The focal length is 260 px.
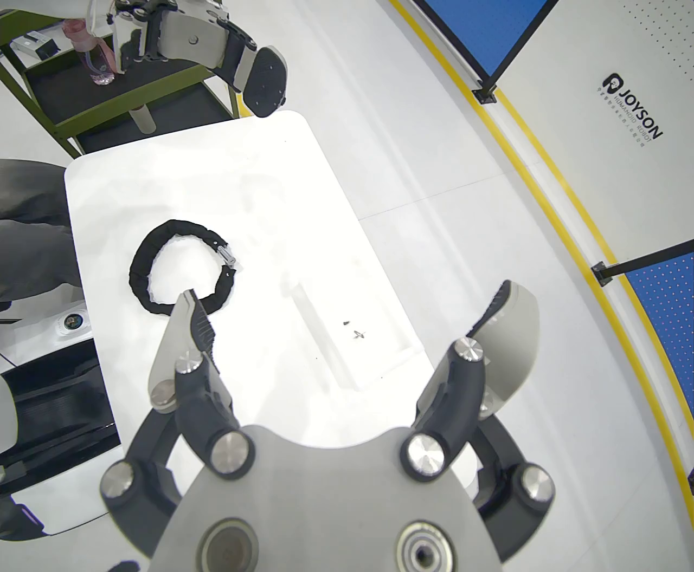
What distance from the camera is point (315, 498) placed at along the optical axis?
5.1cm

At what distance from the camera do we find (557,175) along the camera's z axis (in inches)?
70.43

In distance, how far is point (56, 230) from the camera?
0.613 meters

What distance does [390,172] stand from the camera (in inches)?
59.49

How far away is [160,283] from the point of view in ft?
1.700

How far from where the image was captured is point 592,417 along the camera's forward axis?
4.162ft

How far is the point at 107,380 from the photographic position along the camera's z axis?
45.3 centimetres

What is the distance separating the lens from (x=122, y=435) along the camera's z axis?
431 mm

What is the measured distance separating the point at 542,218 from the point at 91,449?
7.927 feet

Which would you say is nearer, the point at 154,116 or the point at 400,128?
the point at 154,116

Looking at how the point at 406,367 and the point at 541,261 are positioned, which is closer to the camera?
the point at 406,367

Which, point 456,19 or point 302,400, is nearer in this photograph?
point 302,400

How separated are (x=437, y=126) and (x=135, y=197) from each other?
1829 millimetres

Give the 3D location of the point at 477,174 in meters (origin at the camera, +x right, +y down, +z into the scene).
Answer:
(0.937, -0.676, 1.634)

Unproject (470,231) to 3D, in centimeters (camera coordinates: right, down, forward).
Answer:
(79.9, -27.6, 148.6)

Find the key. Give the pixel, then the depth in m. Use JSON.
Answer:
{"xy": [358, 333], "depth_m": 0.543}

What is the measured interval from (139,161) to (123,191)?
87 mm

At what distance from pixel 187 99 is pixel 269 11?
1303 mm
